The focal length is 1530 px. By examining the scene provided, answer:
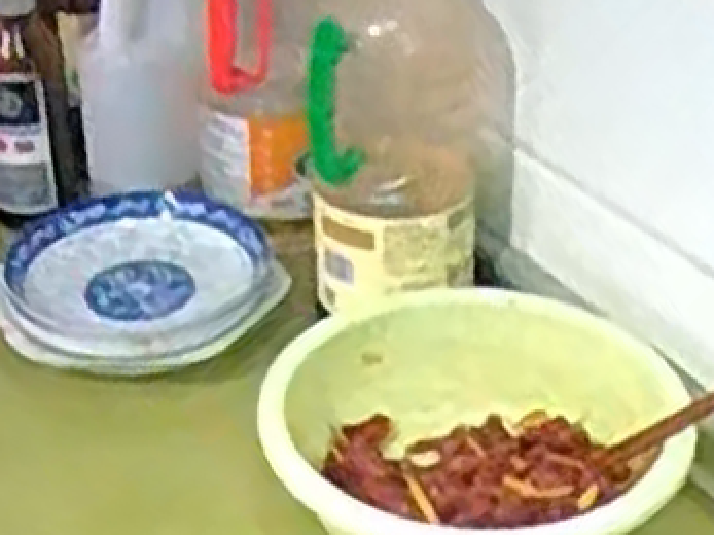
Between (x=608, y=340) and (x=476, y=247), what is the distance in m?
0.13

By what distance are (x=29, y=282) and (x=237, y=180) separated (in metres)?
0.15

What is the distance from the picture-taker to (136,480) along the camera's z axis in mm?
846

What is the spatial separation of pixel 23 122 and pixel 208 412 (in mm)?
247

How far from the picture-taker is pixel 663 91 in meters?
0.87

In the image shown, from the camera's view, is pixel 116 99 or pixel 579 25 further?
pixel 116 99

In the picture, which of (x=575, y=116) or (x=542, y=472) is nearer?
(x=542, y=472)

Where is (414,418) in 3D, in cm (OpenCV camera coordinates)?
(3.3, 8.7, 88.7)

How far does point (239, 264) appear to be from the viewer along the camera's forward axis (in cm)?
99.6

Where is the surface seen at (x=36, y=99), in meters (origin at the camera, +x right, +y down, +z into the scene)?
(-0.211, -0.110, 0.993)

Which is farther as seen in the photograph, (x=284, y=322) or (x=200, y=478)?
(x=284, y=322)

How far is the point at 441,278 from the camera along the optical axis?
0.93 m

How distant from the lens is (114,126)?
1073 mm

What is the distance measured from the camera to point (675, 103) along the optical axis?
0.87 metres

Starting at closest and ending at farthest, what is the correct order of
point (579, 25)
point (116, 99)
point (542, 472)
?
point (542, 472), point (579, 25), point (116, 99)

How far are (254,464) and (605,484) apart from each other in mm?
190

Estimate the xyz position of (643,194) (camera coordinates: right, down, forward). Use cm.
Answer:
(16.6, -4.3, 90.9)

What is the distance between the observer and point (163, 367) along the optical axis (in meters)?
0.92

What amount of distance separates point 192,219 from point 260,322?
0.10m

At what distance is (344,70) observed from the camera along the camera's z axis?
0.86 meters

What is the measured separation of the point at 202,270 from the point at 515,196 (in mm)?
210

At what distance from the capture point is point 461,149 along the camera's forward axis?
34.87 inches

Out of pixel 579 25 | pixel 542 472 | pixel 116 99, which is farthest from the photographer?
pixel 116 99
